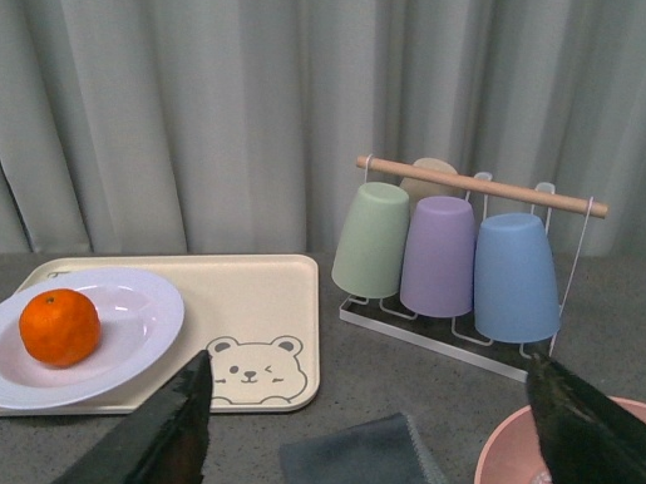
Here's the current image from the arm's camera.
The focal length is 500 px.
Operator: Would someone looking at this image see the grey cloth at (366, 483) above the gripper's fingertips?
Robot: no
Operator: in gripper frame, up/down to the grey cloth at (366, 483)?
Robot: down by 29 centimetres
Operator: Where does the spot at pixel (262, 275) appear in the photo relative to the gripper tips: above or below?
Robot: above
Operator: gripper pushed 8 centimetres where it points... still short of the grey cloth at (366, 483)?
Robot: yes
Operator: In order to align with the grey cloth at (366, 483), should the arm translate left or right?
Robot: right
